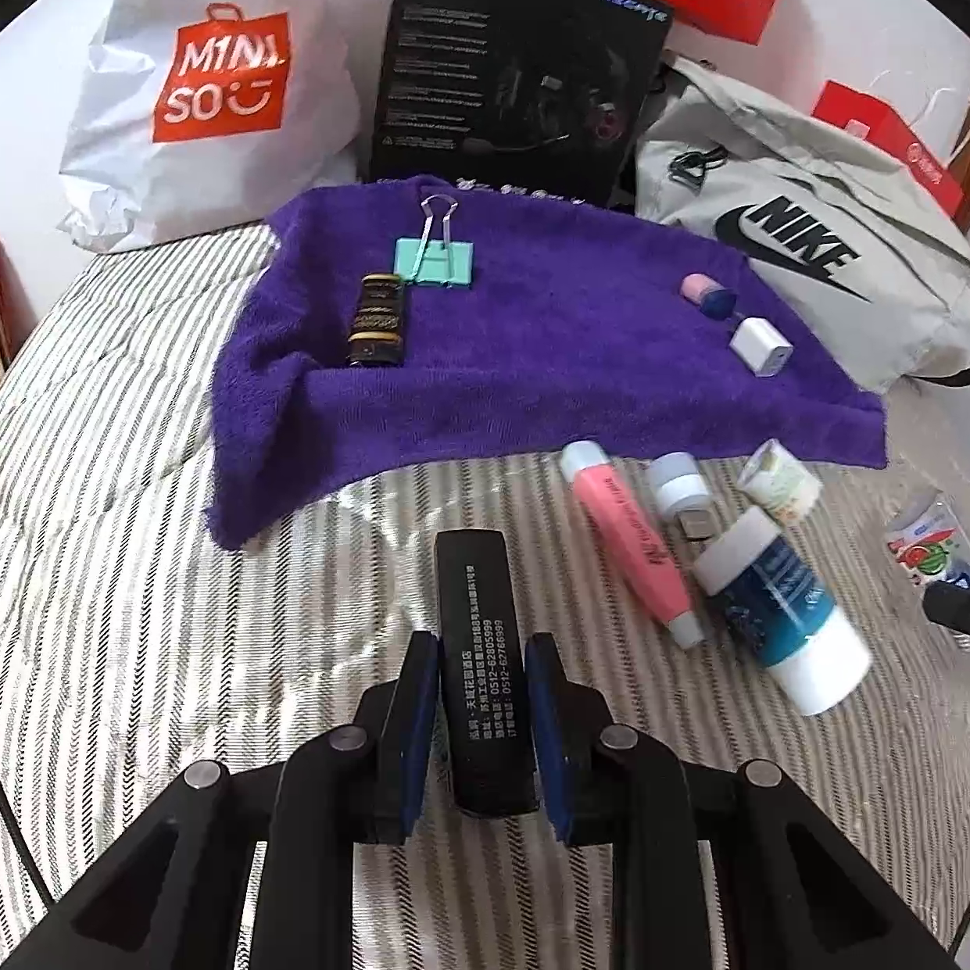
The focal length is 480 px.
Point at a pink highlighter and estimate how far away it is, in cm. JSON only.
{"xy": [632, 542], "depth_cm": 16.1}
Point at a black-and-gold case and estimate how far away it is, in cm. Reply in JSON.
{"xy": [376, 320], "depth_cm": 19.8}
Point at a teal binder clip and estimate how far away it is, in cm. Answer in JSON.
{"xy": [437, 256], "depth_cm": 23.3}
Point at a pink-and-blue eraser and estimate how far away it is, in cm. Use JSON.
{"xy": [706, 293], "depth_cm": 27.5}
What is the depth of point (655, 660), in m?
0.149
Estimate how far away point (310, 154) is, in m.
0.245
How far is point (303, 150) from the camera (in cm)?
23.7
